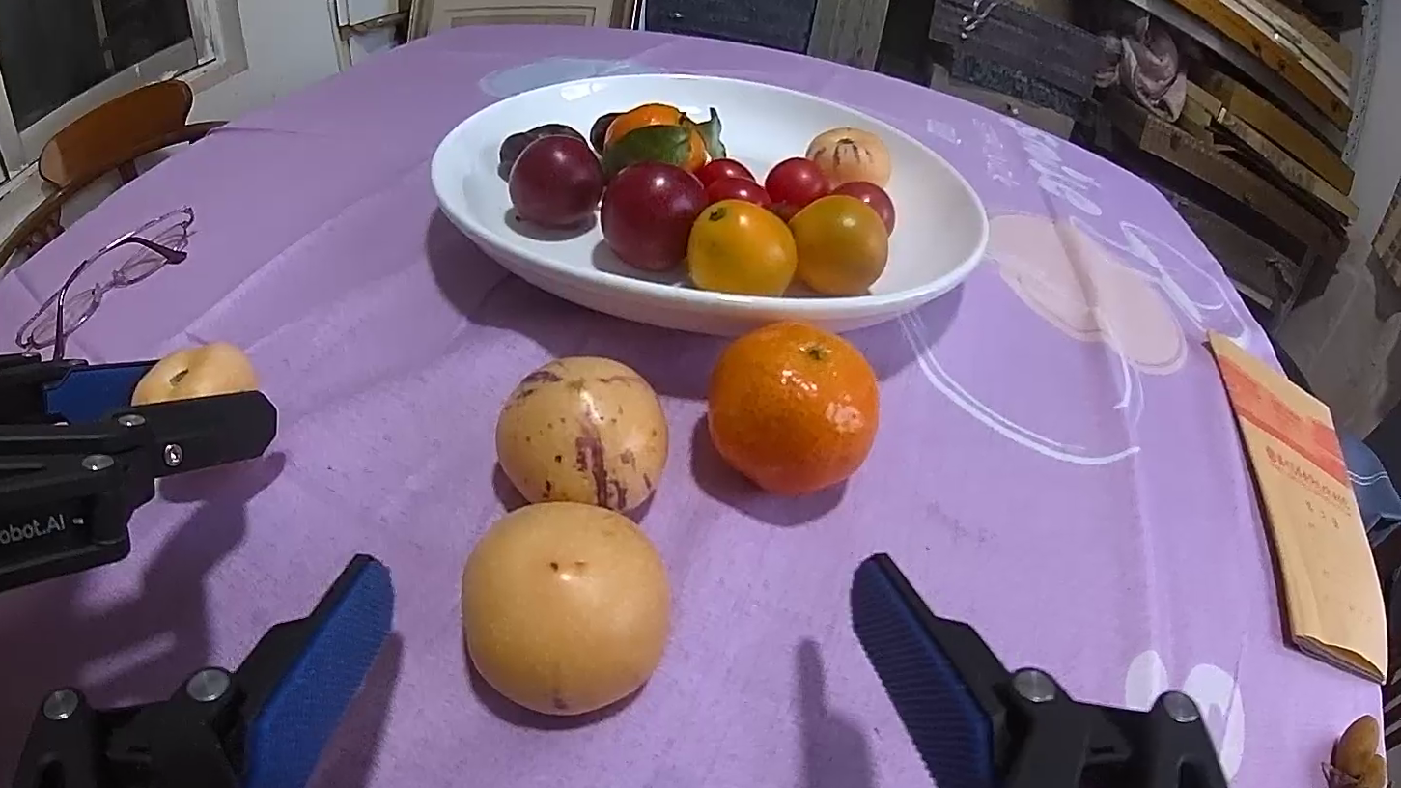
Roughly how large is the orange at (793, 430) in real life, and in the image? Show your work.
Physical span ≈ 4.6 cm
Opposite edges: (793, 323), (793, 494)
Span in pixels = 494 - 323 = 171 px
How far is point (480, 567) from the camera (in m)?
0.11
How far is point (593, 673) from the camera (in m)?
0.10
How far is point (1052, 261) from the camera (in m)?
0.28
